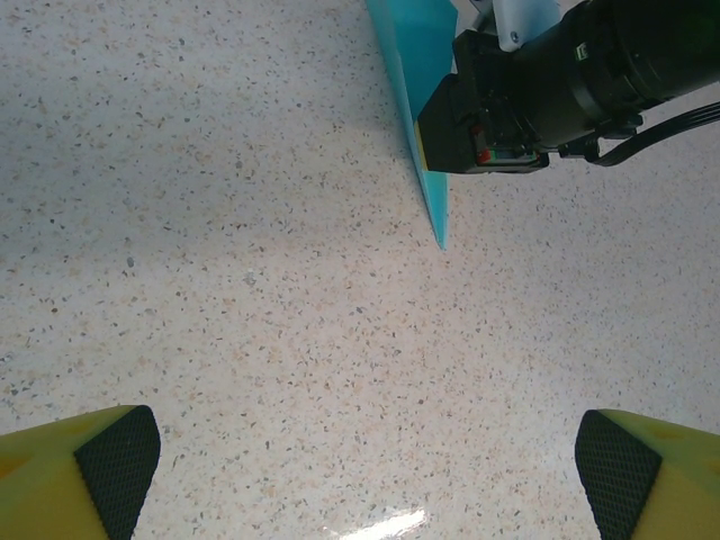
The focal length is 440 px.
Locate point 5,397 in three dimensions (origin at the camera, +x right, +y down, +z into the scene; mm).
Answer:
(-163, 59, 199)

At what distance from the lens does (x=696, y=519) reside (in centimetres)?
6.1

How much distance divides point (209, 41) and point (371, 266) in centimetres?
17.8

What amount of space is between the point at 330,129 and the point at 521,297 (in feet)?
0.645

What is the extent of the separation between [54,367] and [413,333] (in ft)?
0.673

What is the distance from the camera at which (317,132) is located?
0.976 feet

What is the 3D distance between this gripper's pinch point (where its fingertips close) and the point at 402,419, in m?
0.202

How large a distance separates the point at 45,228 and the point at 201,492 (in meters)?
0.157

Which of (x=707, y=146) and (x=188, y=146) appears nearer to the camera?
(x=188, y=146)

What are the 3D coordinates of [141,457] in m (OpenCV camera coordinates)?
(-0.044, 0.038, 0.087)

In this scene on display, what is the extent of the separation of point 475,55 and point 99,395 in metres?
0.253

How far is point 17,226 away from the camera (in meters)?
0.214

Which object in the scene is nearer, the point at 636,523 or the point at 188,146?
the point at 636,523

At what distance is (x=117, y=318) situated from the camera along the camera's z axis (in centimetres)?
22.5

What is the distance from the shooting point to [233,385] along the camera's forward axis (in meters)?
0.243

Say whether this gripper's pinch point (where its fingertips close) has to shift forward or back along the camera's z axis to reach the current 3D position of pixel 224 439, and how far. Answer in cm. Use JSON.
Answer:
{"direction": "forward", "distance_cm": 14.3}

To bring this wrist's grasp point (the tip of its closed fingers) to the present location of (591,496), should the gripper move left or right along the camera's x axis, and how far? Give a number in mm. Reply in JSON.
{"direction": "right", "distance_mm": 46}

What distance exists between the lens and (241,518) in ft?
0.760

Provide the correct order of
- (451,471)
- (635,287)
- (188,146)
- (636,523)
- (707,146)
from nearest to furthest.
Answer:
(636,523)
(188,146)
(451,471)
(635,287)
(707,146)

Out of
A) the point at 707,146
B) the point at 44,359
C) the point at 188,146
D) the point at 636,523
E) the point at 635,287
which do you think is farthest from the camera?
the point at 707,146

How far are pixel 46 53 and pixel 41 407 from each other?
186 mm

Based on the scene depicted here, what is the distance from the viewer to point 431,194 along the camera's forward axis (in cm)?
31.6

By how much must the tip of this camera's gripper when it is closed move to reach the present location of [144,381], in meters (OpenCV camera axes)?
(-0.113, 0.024, 0.132)

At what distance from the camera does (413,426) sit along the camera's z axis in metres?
0.286

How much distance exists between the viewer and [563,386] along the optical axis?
0.350 m

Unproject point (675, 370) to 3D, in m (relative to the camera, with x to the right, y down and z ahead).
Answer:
(0.304, 0.098, 0.417)

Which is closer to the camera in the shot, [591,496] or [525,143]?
[591,496]
